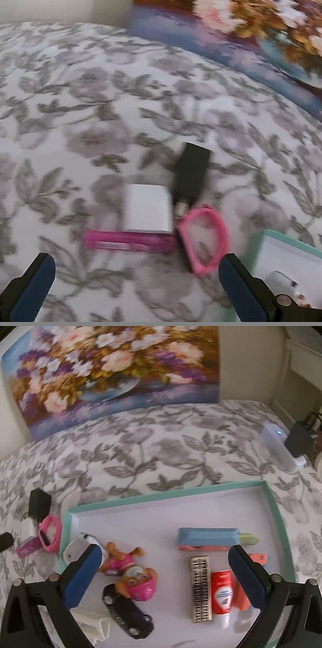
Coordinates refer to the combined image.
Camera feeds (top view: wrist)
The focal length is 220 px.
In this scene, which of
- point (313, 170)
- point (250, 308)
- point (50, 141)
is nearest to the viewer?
point (250, 308)

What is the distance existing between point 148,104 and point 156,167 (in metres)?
0.096

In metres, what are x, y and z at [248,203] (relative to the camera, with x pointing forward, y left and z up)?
(0.230, -0.101, -0.045)

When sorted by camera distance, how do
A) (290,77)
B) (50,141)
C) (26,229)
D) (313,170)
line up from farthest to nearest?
(290,77)
(313,170)
(50,141)
(26,229)

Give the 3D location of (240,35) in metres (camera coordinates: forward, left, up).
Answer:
(0.317, -0.144, 0.226)

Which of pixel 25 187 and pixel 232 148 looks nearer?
pixel 25 187

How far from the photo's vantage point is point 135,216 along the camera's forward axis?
0.178 metres

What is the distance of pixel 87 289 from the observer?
16.1cm

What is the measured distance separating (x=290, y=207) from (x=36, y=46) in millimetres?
516

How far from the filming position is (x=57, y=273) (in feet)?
0.534

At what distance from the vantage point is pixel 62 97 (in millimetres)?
272

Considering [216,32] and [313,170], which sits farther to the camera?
[216,32]

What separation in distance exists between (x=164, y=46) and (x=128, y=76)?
0.121 m

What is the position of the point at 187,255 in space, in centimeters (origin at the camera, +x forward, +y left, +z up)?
(19.2, -2.7, -8.9)

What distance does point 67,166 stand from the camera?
0.220 m

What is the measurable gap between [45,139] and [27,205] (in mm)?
84

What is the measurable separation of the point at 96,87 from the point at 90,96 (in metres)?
0.022

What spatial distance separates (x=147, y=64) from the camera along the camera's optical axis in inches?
13.03

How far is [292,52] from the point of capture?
296 millimetres

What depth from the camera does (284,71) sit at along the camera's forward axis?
32.7 centimetres

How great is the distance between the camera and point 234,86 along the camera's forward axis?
33.7cm

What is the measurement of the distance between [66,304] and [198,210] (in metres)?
0.155
